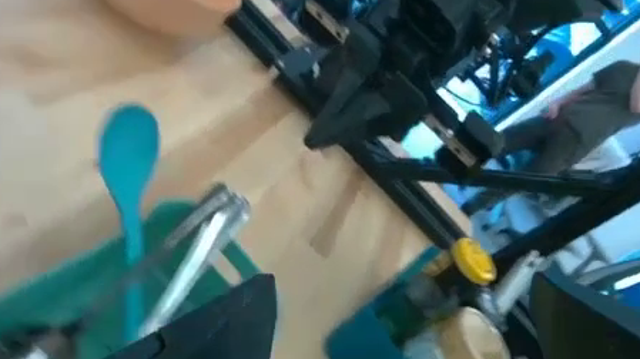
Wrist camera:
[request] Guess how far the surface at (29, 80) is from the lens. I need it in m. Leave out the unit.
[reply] 0.352
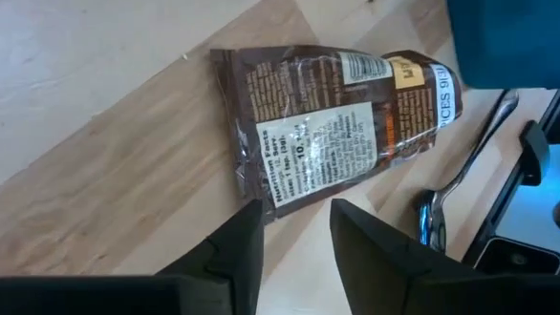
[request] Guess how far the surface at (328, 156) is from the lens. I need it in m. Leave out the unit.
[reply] 0.161
